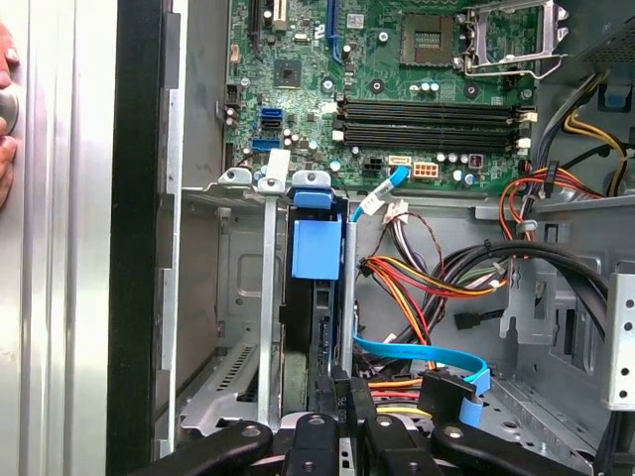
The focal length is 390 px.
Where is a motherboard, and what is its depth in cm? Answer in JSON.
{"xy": [355, 84], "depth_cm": 31.4}
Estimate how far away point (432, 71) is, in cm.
31.2
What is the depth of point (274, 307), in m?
0.185
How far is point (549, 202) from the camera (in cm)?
28.2
